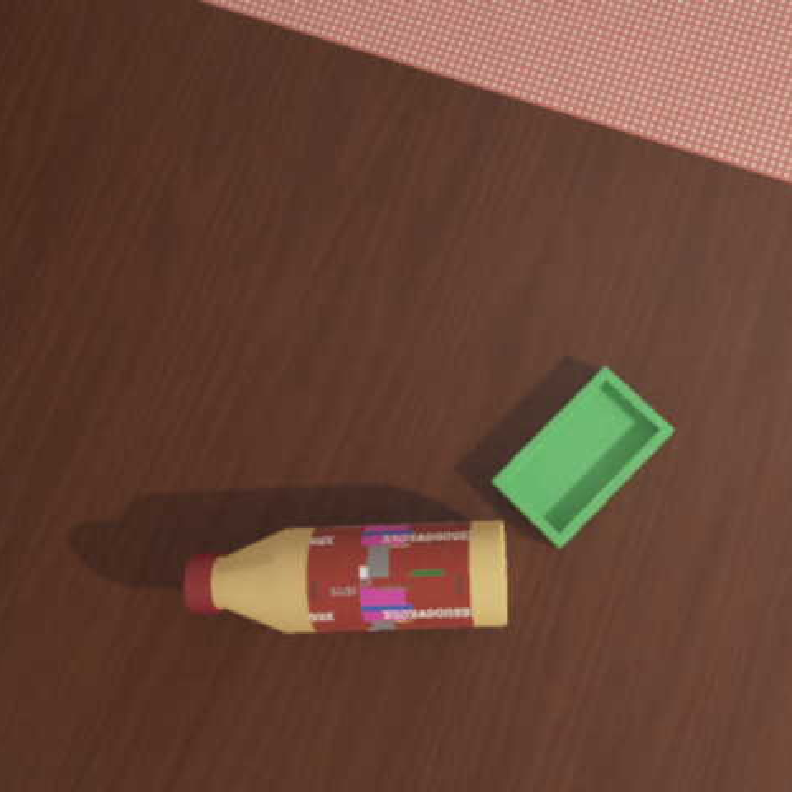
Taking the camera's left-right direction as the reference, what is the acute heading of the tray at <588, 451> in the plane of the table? 44°.
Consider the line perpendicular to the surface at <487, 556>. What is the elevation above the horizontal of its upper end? 74°.
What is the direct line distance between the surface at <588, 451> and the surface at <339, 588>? 6 inches.
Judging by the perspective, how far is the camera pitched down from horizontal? 75°.
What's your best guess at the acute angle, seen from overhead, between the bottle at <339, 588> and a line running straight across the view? 1°.
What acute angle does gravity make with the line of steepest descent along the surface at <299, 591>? 75°.
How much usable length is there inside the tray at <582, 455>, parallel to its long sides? 3 inches.
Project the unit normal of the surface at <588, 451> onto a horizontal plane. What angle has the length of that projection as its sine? 0°.
